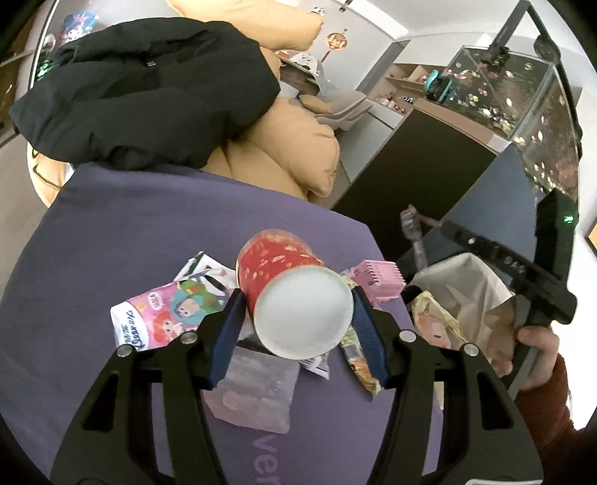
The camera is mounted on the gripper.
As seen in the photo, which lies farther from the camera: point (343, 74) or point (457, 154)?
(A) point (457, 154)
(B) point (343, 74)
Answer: B
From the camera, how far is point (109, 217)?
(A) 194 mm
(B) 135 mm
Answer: A
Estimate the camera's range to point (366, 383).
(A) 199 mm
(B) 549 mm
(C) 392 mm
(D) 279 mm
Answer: A
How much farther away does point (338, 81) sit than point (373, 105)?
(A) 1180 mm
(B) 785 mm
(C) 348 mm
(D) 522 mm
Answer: B
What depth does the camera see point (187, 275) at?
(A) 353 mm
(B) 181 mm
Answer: B
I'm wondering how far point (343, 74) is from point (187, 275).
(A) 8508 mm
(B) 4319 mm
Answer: B
